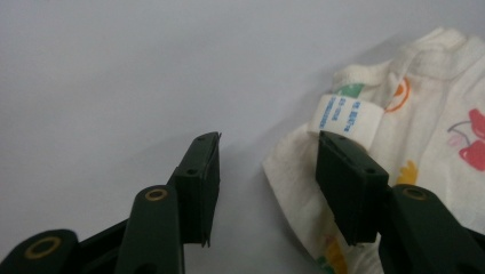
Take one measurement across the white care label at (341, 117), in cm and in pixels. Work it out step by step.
Actual size ≈ 2.4 cm
Endpoints: (317, 110), (376, 128)
Size in the image = √((376 − 317)² + (128 − 110)²) = 62 px
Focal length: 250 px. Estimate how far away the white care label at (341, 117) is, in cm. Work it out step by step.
Distance = focal length × actual size ÷ size in the image = 250 × 2.4 ÷ 62 = 9.7 cm
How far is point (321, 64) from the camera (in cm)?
14.0
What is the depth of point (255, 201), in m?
0.111
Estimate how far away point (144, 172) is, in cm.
11.2
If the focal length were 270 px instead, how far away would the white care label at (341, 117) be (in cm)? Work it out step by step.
Distance = focal length × actual size ÷ size in the image = 270 × 2.4 ÷ 62 = 10.5 cm
